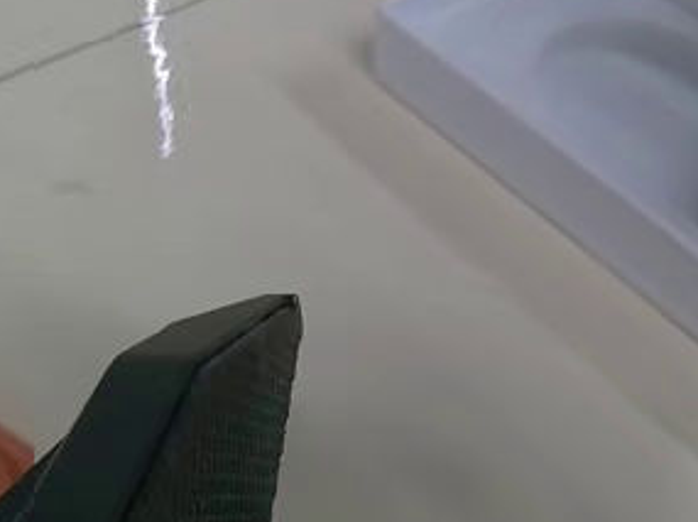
**is point 606,35 more distant from the lens than point 72,155
Yes or no?**
Yes

**How far does the camera sit from point 645,94?**
About 24.8 cm

**Let me know the depth of point 542,153.**
About 21.6 cm

**Between point 197,479 and point 677,8, which is at greater depth?**
Point 677,8

**Depth estimate for point 571,258, please.**
About 20.7 cm

**So how far is point 542,153 from point 72,155?**
About 10.3 cm

